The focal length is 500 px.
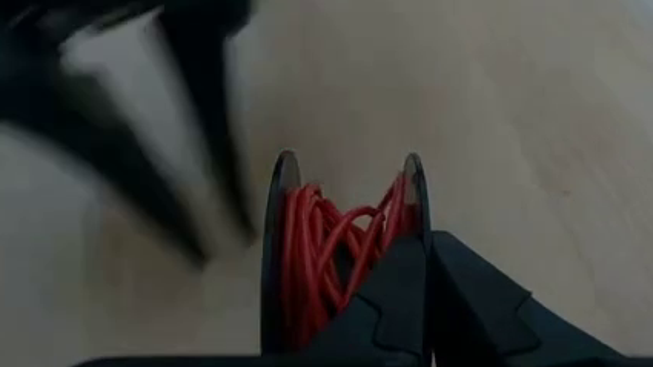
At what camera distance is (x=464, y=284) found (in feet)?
0.254

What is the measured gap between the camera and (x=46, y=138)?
139mm

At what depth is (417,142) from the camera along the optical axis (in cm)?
19.8

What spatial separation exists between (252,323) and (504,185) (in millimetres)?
105

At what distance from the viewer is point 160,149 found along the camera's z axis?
218 mm

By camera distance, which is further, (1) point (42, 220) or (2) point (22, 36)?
(1) point (42, 220)

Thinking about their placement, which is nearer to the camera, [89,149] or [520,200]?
[89,149]

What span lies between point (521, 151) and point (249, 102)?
0.380 feet

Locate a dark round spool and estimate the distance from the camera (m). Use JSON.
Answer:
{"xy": [285, 258], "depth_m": 0.117}

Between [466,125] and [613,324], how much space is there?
0.089 m

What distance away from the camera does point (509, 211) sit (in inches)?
7.06

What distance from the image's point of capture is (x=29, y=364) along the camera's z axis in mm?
190

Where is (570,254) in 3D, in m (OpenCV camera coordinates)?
(0.086, 0.025, 0.169)

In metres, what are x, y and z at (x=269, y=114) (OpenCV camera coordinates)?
(-0.023, -0.030, 0.216)

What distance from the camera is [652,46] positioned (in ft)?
0.640

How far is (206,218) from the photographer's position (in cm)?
20.1

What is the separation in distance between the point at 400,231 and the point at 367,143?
0.303ft
